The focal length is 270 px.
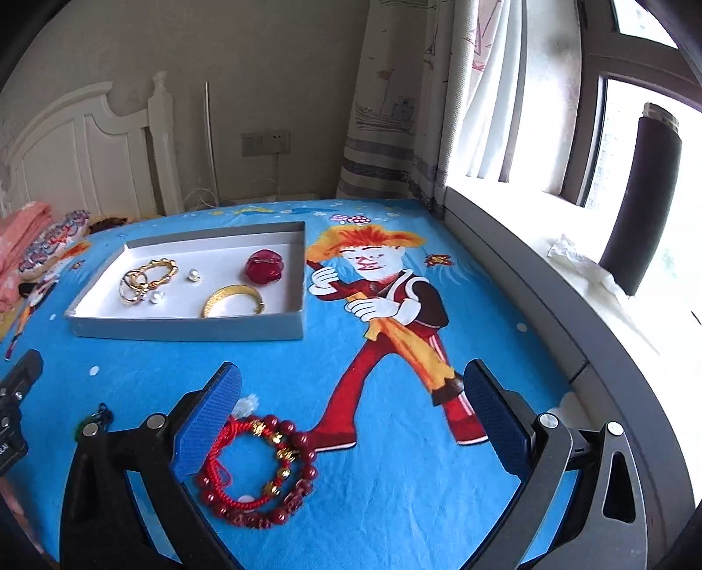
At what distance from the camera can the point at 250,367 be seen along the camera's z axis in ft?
0.65

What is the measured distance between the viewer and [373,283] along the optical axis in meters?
0.29

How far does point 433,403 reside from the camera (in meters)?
0.18

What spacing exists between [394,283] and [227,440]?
0.23 m

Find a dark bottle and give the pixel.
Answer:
(636,206)

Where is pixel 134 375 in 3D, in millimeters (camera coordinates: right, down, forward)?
(-193, 76, 173)

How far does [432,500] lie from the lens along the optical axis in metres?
0.12

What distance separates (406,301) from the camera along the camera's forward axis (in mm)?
270

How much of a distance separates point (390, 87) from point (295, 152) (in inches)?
17.80

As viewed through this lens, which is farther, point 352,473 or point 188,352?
point 188,352

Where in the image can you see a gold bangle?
[233,301]

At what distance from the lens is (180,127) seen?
27.36 inches

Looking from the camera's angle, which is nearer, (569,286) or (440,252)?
(569,286)

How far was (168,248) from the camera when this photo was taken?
0.32m

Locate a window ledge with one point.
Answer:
[571, 272]

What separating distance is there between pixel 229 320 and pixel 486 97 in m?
0.54

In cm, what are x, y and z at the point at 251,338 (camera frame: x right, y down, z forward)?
(-8.6, 4.1, 21.5)

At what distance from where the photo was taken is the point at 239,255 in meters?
0.32

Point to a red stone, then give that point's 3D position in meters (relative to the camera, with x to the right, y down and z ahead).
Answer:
(264,265), at (-0.090, -0.025, 0.267)

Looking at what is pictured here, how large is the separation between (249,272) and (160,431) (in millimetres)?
226

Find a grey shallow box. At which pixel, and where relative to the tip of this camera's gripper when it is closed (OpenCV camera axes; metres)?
(184, 329), offset (-0.145, -0.003, 0.069)

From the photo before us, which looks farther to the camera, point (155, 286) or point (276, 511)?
point (155, 286)
